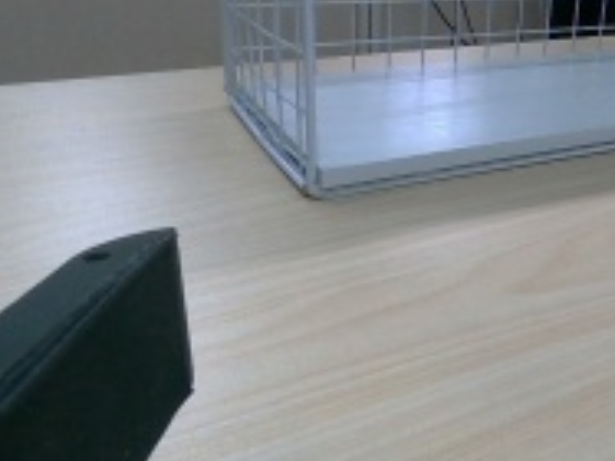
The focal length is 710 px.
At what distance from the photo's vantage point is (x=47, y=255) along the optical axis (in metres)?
0.285

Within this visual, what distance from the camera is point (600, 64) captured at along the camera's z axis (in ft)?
1.740

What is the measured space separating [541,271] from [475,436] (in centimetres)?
9.3

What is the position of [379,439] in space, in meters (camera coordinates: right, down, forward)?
(0.019, 0.054, 0.187)

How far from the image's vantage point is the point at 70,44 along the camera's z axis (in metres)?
1.612

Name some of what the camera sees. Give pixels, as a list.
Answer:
- wire basket [541, 8]

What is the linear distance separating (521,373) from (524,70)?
0.365 meters

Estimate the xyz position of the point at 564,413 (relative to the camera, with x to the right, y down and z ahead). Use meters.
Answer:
(0.071, 0.051, 0.191)

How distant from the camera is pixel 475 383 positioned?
204 millimetres

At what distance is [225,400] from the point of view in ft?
0.676

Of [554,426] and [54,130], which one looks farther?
[54,130]

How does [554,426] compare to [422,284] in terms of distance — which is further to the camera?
[422,284]

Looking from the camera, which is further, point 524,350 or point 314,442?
point 524,350

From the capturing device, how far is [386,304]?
0.244 metres

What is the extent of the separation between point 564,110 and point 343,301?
0.253 metres

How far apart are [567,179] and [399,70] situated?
0.206 m

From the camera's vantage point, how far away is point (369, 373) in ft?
0.693

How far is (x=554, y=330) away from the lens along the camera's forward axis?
0.224 m
